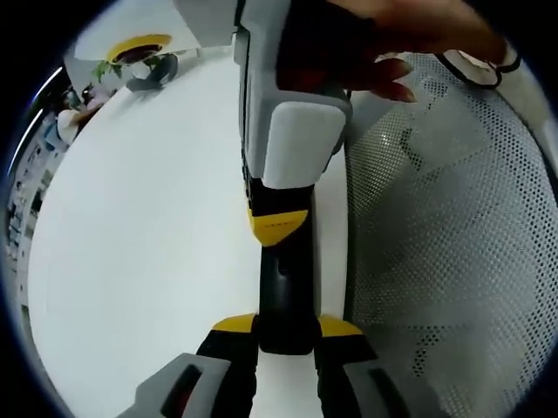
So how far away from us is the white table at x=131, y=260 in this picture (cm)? Depth: 13.8 centimetres.
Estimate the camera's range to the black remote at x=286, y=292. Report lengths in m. About 0.119 metres from the camera.
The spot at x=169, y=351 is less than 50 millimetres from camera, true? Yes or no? no
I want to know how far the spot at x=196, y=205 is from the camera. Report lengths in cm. 16.1 centimetres.
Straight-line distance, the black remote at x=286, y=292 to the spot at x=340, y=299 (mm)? About 44 millimetres.
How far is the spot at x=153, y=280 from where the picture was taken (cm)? Close to 13.1 centimetres.
